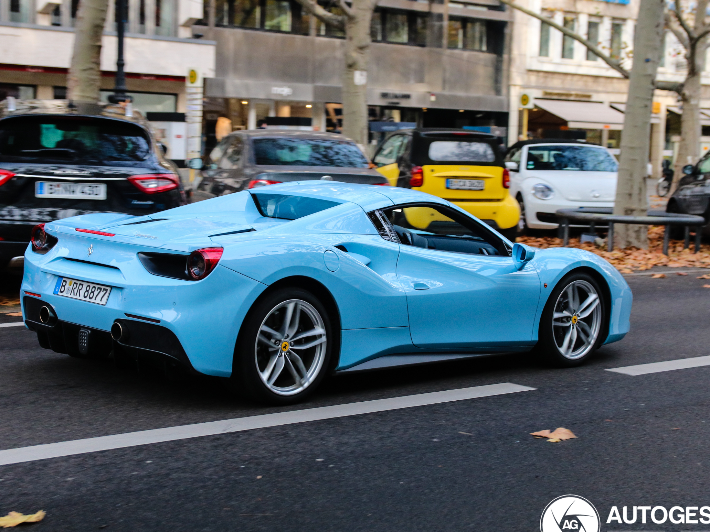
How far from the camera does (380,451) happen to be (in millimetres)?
4420

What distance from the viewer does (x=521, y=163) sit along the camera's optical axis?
16177 mm

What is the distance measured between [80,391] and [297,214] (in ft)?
5.34

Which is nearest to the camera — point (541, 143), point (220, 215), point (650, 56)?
point (220, 215)

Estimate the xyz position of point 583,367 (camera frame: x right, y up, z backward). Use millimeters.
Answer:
(1537, -682, -6573)

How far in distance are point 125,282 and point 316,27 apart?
118 ft

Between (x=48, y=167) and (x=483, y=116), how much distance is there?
38.7 m

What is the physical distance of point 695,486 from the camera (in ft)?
13.4

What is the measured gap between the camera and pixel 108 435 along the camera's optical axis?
14.7 ft

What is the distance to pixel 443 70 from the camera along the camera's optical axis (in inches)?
1698

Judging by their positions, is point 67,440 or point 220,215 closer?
point 67,440

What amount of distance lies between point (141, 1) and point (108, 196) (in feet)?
92.3

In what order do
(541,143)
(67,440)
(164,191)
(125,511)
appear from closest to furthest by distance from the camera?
1. (125,511)
2. (67,440)
3. (164,191)
4. (541,143)

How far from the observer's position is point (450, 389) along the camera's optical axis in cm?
574

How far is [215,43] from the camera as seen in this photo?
3551 cm

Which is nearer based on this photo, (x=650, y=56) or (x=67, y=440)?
(x=67, y=440)

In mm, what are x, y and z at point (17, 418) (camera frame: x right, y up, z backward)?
(-1662, -752, -4706)

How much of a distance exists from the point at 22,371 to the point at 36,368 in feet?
0.35

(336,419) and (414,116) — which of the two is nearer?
(336,419)

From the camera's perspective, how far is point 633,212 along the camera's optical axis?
14.3 metres

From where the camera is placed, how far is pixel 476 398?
550 centimetres

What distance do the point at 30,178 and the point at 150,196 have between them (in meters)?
0.96

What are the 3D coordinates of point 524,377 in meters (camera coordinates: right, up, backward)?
(1.07, -0.71, -6.18)
